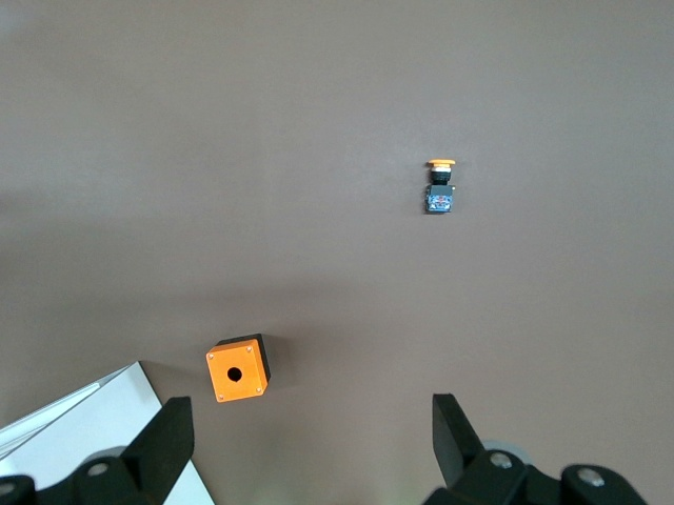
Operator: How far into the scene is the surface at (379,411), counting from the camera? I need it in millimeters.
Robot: 666 mm from the camera.
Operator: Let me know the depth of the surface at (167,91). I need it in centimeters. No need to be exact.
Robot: The camera is 62 cm from the surface at (167,91).
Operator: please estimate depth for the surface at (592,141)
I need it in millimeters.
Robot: It's roughly 608 mm from the lens.
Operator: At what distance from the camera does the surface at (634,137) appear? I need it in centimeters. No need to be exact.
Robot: Somewhere near 60 cm.
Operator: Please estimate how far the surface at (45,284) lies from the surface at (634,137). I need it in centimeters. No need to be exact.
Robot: About 95 cm.
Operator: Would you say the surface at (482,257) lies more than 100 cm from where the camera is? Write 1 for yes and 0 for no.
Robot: 0
